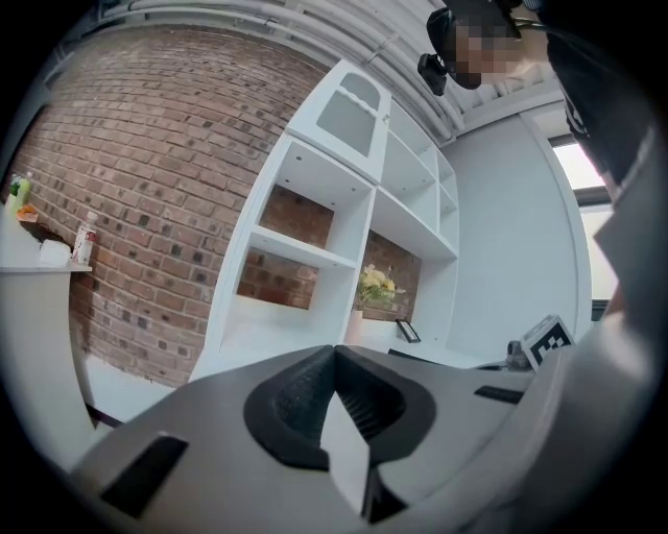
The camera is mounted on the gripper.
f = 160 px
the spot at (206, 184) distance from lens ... 17.7 inches
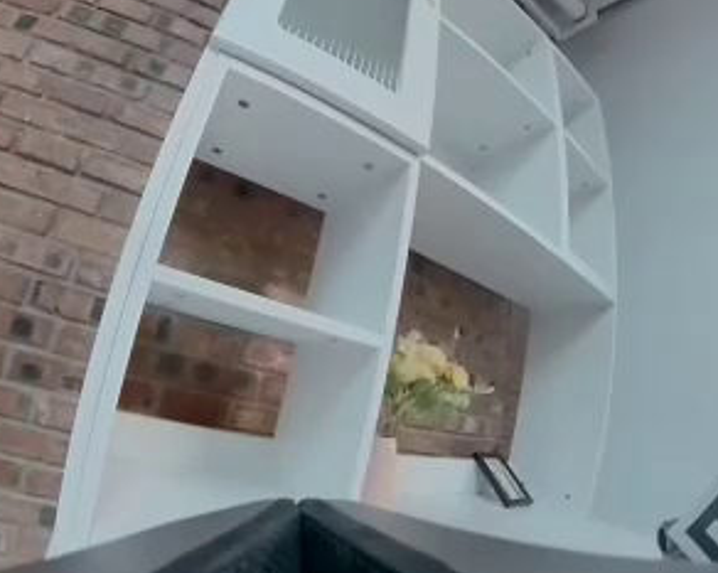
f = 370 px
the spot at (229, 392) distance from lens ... 23.7 inches
